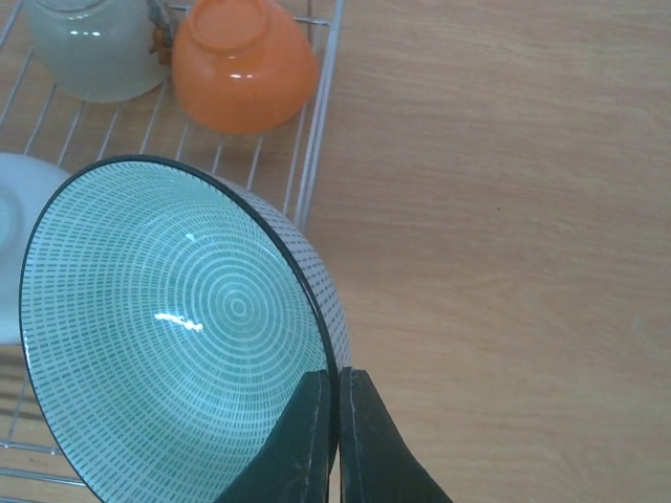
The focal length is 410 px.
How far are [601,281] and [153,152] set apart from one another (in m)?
0.375

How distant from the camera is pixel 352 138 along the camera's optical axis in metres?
0.350

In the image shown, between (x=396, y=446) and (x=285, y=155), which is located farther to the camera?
(x=285, y=155)

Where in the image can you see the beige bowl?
[89, 47]

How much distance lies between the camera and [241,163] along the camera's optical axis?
342mm

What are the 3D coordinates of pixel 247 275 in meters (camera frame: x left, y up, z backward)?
(0.030, -0.010, -0.149)

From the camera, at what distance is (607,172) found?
0.343 metres

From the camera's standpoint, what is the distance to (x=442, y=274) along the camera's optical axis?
0.317 metres

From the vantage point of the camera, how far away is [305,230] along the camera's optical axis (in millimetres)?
326

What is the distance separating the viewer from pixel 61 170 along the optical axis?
255mm

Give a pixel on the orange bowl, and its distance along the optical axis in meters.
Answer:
(243, 63), 0.288 meters

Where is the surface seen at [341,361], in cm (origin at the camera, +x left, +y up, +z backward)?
(-0.2, -2.6, -9.5)

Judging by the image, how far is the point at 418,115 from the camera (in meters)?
0.358

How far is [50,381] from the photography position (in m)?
0.137

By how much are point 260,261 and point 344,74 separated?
27.9cm

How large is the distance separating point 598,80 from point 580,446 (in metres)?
0.311

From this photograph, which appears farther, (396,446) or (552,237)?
(552,237)

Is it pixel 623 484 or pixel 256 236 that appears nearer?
pixel 256 236

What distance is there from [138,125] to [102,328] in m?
0.260
